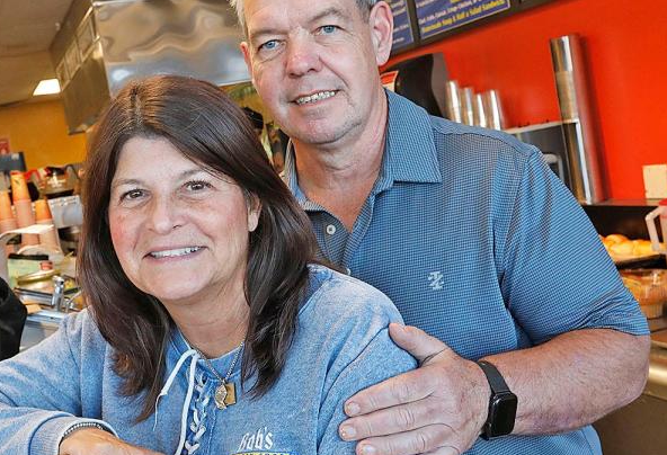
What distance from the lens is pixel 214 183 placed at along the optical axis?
1163mm

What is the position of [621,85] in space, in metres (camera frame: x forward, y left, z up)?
(3.26, -1.09, 0.54)

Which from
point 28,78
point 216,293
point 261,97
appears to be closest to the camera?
point 216,293

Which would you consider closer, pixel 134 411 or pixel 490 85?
pixel 134 411

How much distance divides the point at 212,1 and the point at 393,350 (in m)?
4.73

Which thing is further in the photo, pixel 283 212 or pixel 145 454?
pixel 283 212

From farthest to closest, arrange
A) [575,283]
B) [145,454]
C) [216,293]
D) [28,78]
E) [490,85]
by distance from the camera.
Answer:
[28,78] → [490,85] → [575,283] → [216,293] → [145,454]

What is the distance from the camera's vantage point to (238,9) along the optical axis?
5.71 ft

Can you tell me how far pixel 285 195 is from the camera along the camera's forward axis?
1.25m

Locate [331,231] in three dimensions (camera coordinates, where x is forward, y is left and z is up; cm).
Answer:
(160, 0, -1)

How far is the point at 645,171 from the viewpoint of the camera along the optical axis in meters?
3.17

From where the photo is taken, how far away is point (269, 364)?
1092 millimetres

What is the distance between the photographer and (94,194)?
4.00 ft

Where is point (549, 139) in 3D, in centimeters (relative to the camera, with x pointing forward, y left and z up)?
(341, -86, 35)

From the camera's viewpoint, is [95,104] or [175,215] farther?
[95,104]

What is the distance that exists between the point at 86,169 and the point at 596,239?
845mm

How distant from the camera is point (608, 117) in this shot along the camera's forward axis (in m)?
3.34

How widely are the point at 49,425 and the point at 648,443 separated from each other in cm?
171

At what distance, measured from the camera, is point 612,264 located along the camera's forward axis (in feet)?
4.79

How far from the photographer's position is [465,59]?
13.3ft

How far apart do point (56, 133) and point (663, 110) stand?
10950 millimetres

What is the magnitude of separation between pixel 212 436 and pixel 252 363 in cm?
12

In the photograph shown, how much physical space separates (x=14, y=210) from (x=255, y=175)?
3.24 m
